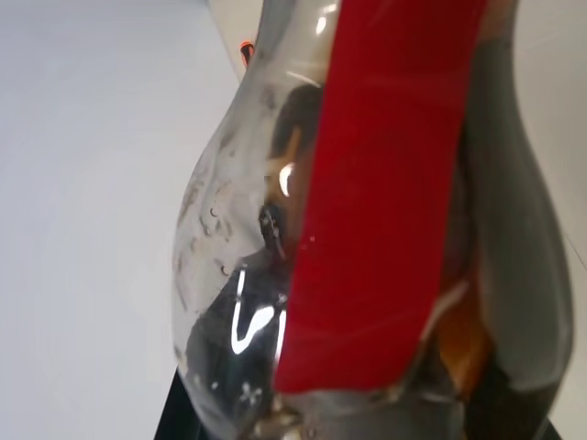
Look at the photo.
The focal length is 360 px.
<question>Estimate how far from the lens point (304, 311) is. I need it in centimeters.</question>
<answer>7 cm from the camera.</answer>
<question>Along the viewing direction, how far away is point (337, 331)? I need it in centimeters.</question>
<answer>Approximately 7 cm.</answer>
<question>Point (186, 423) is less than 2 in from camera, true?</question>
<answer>No</answer>
